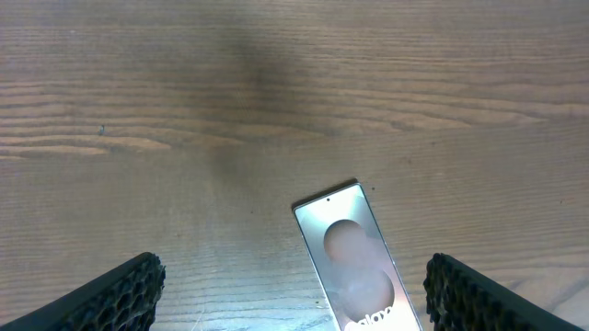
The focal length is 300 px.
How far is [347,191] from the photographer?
12.15 inches

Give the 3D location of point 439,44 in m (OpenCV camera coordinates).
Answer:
(0.178, -0.152, 0.371)

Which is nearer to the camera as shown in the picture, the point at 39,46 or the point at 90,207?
the point at 90,207

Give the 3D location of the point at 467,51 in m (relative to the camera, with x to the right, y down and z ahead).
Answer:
(0.216, -0.144, 0.374)

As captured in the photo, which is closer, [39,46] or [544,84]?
[39,46]

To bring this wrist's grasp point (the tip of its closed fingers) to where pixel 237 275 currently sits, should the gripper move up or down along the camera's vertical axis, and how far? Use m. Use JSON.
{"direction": "down", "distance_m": 0.073}

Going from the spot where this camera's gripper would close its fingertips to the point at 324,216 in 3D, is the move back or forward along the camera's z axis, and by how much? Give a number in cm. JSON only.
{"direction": "forward", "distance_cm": 20.7}

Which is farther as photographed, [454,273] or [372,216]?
[372,216]

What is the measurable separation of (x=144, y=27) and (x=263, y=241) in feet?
0.873

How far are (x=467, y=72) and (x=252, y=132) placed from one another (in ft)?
0.907

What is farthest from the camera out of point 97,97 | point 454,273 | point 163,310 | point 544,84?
point 544,84

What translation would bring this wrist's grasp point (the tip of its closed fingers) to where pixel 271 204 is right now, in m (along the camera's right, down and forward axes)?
(-0.026, 0.006, 0.212)

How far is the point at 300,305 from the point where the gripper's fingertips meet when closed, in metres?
0.223

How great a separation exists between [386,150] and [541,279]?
8.85 inches

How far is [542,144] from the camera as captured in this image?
0.363 m

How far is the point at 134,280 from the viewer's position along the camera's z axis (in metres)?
0.081

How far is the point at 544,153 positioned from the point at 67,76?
21.51 inches

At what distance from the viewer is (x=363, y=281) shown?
0.970ft

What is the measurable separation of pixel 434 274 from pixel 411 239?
245 mm

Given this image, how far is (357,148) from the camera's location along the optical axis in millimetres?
331

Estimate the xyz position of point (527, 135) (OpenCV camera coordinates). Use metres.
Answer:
(0.282, -0.037, 0.362)

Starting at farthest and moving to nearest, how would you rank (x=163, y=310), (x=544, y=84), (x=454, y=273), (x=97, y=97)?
(x=544, y=84), (x=97, y=97), (x=163, y=310), (x=454, y=273)

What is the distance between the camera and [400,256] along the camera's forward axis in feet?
1.032

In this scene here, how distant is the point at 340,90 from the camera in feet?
1.120

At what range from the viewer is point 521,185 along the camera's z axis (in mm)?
348

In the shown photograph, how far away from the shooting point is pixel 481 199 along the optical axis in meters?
0.338

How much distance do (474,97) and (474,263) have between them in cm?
19.6
